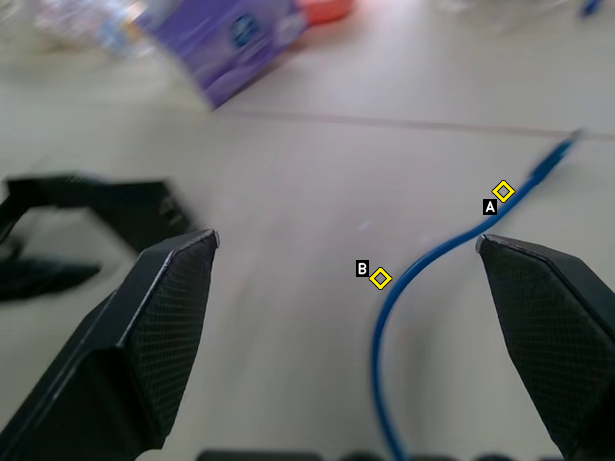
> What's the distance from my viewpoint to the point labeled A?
19 centimetres
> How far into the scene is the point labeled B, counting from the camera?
18 centimetres
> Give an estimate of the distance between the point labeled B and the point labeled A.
8 centimetres
